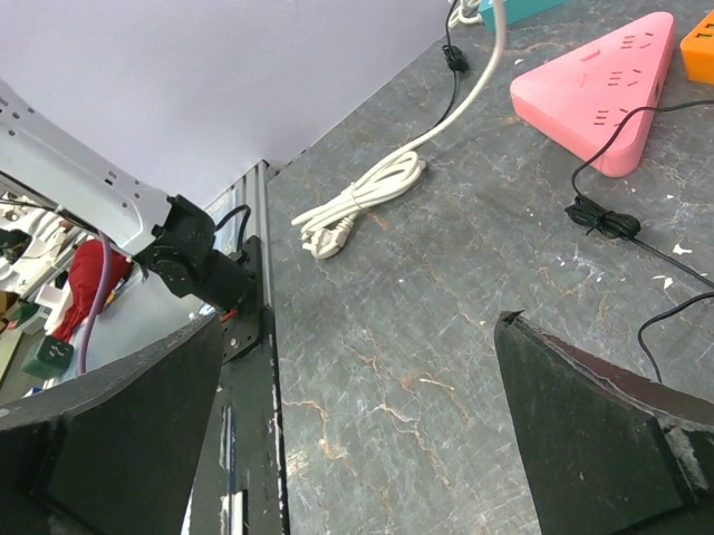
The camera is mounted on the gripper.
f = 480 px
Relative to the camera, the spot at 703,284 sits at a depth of 29 centimeters.
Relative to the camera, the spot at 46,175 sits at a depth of 45 centimeters.
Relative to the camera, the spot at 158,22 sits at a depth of 69 centimeters.
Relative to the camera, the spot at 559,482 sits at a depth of 10 centimeters.
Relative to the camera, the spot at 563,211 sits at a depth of 38 centimeters.
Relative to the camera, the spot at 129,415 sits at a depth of 9 centimeters.
